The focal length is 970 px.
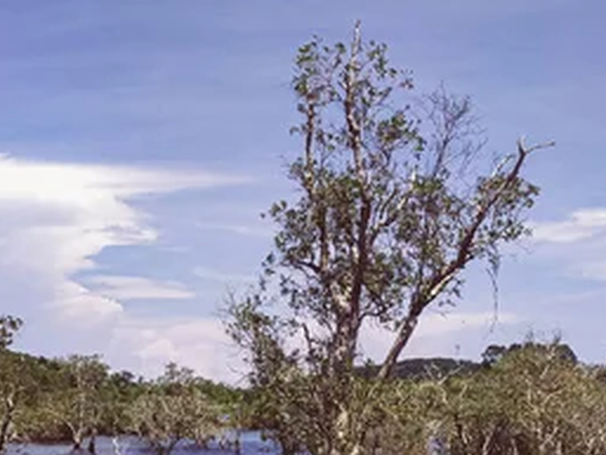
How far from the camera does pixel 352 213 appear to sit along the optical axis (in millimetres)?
31126

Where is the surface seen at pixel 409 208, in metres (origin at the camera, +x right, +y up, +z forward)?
(3.32, 0.55, 31.30)

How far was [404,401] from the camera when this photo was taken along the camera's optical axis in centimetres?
3062

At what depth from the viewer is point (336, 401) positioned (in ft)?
97.6

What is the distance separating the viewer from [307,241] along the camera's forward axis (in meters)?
31.9

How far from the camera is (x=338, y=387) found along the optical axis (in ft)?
97.6

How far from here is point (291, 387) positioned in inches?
1239

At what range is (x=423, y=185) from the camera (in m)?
30.5

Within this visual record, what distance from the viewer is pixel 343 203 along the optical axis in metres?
30.9

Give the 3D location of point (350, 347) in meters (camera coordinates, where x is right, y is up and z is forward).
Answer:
(1.47, -3.82, 30.59)

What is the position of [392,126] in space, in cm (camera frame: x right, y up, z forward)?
(274, 310, 3101)

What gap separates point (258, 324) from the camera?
31980 mm

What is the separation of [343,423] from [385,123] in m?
9.42
